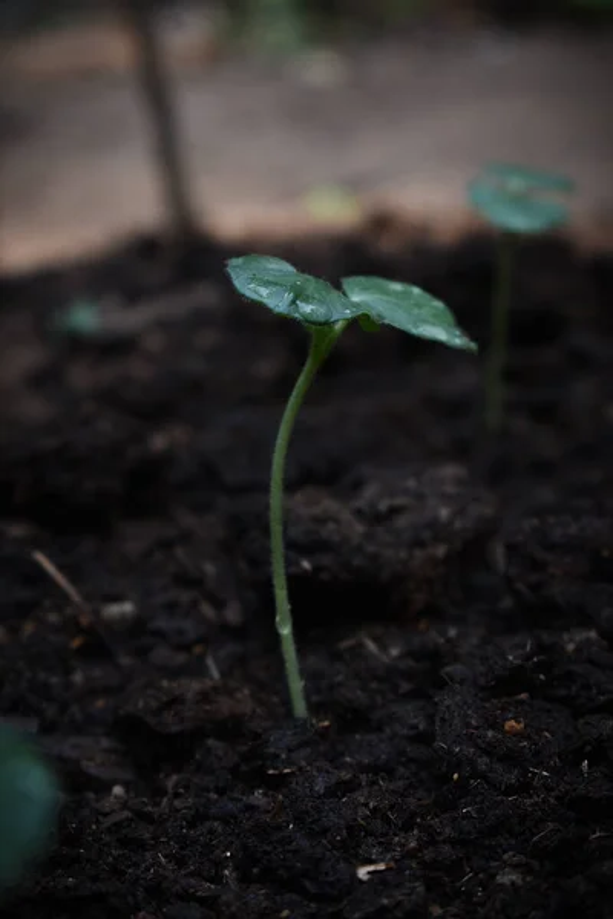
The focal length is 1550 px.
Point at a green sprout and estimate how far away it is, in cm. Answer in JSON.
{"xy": [324, 339], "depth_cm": 27.4}
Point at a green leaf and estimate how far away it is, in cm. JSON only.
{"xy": [406, 310], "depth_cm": 27.7}
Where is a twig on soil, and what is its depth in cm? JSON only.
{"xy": [78, 604], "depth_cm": 34.1}
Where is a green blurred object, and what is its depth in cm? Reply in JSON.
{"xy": [514, 221], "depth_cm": 36.8}
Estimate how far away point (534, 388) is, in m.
0.45
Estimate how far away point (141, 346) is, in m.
0.48
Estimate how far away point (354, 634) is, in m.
0.33
